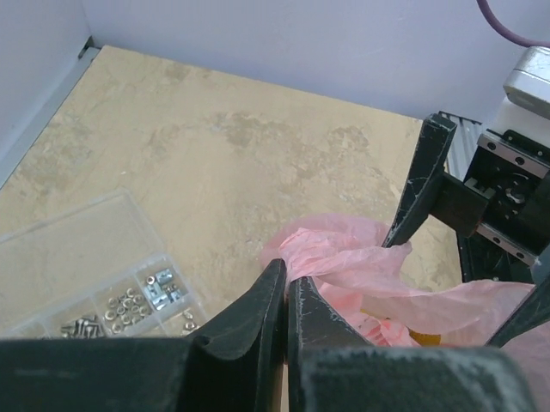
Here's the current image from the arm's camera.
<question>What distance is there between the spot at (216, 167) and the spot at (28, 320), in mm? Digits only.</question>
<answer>324</answer>
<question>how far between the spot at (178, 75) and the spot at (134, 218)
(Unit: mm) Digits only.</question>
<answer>328</answer>
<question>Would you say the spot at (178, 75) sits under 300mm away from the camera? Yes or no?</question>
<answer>no</answer>
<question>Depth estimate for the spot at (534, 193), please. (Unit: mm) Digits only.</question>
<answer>214</answer>
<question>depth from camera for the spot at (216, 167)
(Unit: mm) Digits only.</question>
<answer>625</answer>
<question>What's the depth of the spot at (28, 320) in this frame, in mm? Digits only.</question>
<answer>459</answer>
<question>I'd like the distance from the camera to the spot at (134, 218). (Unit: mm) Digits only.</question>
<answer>553</answer>
